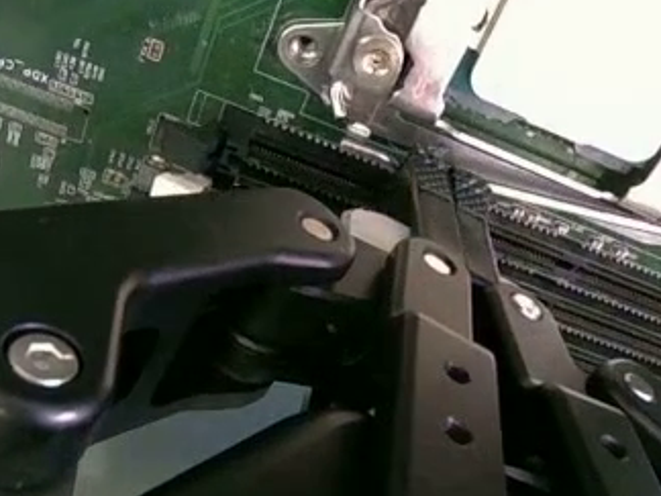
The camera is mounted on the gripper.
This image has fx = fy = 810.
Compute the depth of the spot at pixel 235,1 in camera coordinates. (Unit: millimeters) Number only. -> 145
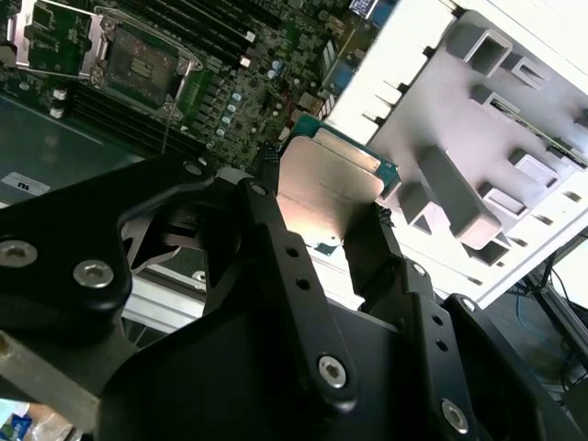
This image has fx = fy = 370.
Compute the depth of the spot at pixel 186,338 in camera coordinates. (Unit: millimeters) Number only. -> 64
